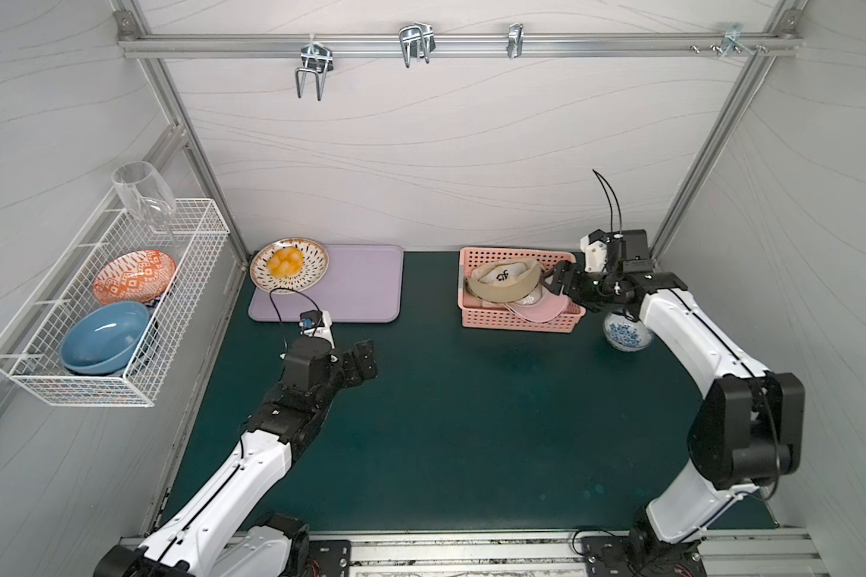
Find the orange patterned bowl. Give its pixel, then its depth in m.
(143, 275), 0.729 m
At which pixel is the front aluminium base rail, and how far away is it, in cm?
(501, 564), 76.1 cm
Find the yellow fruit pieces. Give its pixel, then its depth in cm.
(288, 261), 116.0 cm
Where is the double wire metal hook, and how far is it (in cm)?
(316, 57), 79.4 cm
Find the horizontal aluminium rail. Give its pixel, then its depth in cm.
(161, 41), 81.4 cm
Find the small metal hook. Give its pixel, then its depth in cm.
(515, 49), 79.3 cm
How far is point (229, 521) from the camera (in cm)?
47.0
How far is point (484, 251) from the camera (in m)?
1.149
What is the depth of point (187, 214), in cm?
71.0
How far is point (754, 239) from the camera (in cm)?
89.6
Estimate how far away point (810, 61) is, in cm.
78.5
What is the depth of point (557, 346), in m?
1.047
